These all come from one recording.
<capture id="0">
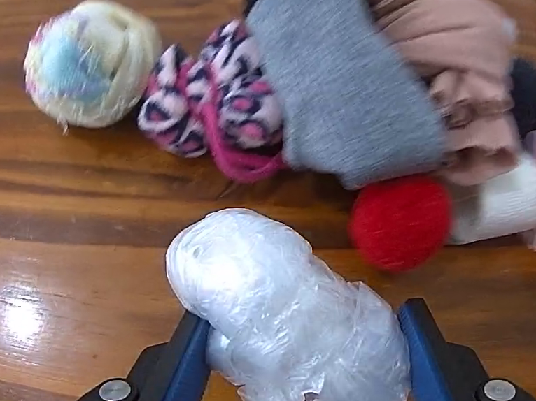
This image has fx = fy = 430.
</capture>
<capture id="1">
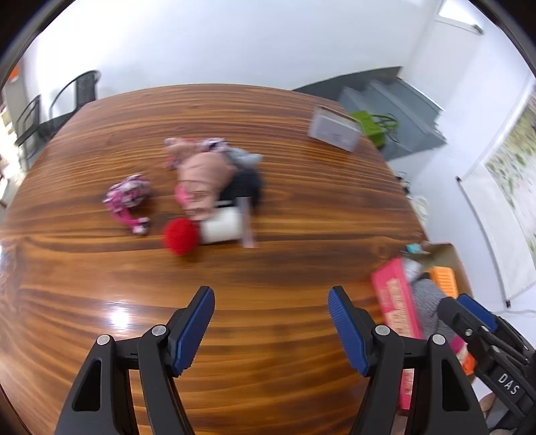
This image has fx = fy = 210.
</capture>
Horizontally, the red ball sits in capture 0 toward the right.
